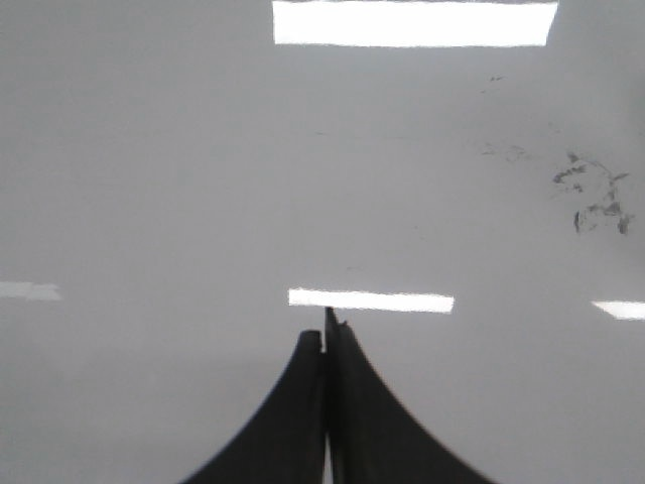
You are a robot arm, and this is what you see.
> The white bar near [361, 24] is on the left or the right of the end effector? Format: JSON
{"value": "right"}
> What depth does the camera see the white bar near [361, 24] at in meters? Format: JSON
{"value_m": 0.375}
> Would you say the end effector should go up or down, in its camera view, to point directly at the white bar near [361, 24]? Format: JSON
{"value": "up"}
